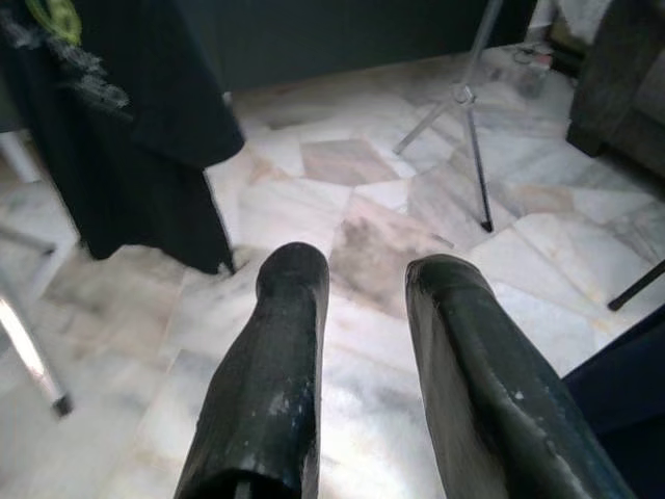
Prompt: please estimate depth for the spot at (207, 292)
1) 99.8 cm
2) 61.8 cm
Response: 1

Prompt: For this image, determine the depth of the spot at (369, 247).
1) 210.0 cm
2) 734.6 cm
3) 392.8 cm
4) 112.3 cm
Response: 4

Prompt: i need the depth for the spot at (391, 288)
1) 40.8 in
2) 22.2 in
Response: 1

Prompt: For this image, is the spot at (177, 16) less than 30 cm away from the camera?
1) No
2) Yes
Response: 1

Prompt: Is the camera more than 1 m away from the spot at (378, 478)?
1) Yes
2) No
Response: 2

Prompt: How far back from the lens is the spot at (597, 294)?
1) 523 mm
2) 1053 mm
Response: 2

